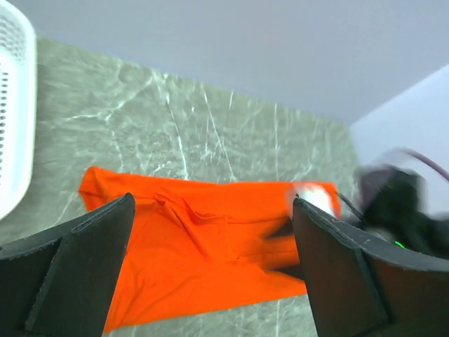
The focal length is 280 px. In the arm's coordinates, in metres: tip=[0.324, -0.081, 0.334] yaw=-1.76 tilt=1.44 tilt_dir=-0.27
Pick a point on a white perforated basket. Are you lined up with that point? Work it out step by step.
White perforated basket: at (17, 35)
Spot straight below the gripper: (101, 281)
Offset right in the picture ≈ -0.204 m
Offset up in the picture ≈ 0.311 m
Picture right, in the arm's axes = (cos(yaw), sin(yaw)) = (cos(-1.76), sin(-1.76)) = (-0.188, -0.982)
Picture up, in the arm's axes = (-sin(yaw), cos(yaw)) = (0.982, -0.188)
Move = offset right * picture right + offset up * picture up = -0.204 * (-0.188, -0.982) + 0.311 * (0.982, -0.188) = (0.344, 0.142) m
Target = tip + move = (0.324, -0.081) + (0.344, 0.142) = (0.668, 0.061) m
Length of the move = sqrt(0.344^2 + 0.142^2) = 0.372 m
Lined up (within 0.02 m)? 0.372 >= 0.02, so no
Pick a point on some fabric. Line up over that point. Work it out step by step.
Fabric: at (198, 258)
Spot straight below the gripper: (101, 281)
Offset right in the picture ≈ 0.148 m
Offset up in the picture ≈ 0.052 m
Picture right, in the arm's axes = (cos(yaw), sin(yaw)) = (cos(-1.76), sin(-1.76)) = (-0.188, -0.982)
Picture up, in the arm's axes = (-sin(yaw), cos(yaw)) = (0.982, -0.188)
Move = offset right * picture right + offset up * picture up = 0.148 * (-0.188, -0.982) + 0.052 * (0.982, -0.188) = (0.023, -0.155) m
Target = tip + move = (0.324, -0.081) + (0.023, -0.155) = (0.347, -0.236) m
Length of the move = sqrt(0.023^2 + (-0.155)^2) = 0.157 m
Lined up to begin with (within 0.02 m)? 0.157 >= 0.02, so no
